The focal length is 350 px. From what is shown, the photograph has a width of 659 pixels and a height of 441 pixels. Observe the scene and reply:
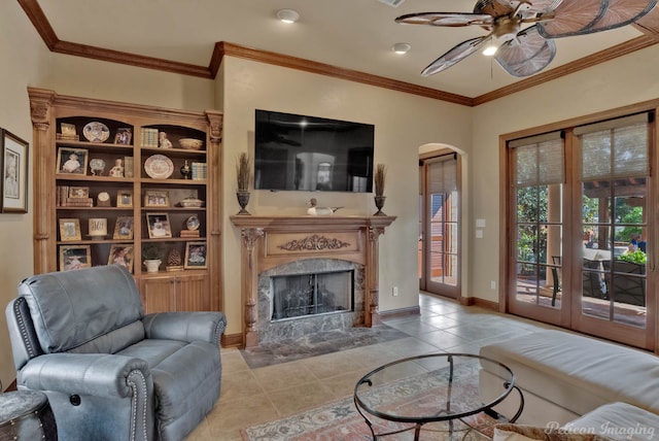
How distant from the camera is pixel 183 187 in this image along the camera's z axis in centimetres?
386

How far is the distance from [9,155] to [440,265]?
549cm

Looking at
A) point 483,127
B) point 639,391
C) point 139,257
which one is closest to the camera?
point 639,391

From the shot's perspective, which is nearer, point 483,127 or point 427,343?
point 427,343

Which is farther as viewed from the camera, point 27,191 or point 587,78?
point 587,78

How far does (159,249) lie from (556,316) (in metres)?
4.67

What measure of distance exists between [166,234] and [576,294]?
4616 mm

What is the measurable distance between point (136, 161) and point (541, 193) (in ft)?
15.3

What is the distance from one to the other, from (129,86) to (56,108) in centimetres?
80

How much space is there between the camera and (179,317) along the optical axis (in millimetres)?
2496

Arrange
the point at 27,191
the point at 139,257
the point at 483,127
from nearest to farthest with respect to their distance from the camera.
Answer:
the point at 27,191 < the point at 139,257 < the point at 483,127

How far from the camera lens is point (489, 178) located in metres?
4.95

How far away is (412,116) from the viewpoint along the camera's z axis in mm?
4652

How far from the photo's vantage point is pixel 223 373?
9.60 feet

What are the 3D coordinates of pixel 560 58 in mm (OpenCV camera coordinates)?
(2542, -1784, 3836)

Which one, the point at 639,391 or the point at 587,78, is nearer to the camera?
the point at 639,391

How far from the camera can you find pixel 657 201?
3348 millimetres

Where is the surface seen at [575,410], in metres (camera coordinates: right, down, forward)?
(1.28, 0.99, 1.82)

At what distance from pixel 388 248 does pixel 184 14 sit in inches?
130

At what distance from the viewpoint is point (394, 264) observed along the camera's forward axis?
4547 mm

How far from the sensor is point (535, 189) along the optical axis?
4430 millimetres

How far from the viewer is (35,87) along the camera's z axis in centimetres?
303

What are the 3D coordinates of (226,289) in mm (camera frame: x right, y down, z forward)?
(-1058, 700, 3564)
